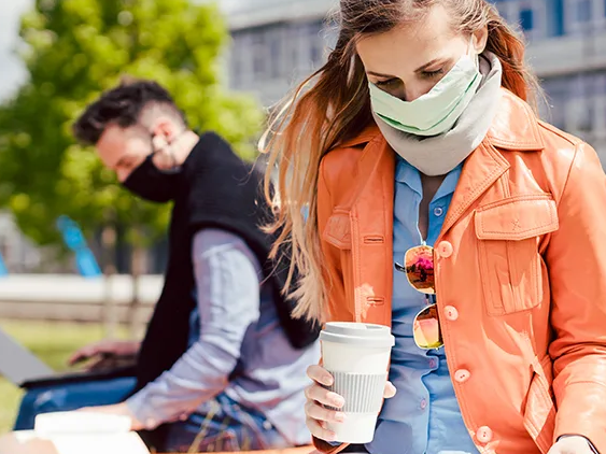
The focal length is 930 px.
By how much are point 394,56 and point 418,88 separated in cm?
8

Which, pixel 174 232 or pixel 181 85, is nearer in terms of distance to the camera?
pixel 174 232

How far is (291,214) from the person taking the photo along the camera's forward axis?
2.12 meters

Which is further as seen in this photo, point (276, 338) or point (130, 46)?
point (130, 46)

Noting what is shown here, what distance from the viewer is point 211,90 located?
11972 mm

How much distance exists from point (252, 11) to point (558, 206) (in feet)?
124

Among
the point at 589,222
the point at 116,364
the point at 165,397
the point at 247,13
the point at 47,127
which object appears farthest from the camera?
the point at 247,13

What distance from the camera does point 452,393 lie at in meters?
1.80

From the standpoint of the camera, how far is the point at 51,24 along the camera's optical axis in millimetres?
11634

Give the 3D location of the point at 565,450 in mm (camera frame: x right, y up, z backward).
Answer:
(463, -394, -1620)

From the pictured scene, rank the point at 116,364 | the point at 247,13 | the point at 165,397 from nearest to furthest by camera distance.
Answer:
the point at 165,397
the point at 116,364
the point at 247,13

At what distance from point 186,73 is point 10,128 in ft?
7.40

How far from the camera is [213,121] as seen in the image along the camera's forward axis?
463 inches

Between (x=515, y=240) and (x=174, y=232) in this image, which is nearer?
(x=515, y=240)

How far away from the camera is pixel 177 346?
3170 millimetres

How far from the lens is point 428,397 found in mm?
1811

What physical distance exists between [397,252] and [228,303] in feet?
3.80

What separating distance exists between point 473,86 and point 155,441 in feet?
6.08

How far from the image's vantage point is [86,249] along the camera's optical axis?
127 ft

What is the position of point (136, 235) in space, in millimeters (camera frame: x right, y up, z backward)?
(-2099, -102, -11911)

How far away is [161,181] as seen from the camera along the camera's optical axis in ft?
11.2

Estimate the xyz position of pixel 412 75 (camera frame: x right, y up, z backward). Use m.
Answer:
(0.21, 0.29, -1.77)

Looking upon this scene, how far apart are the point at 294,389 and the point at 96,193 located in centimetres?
832
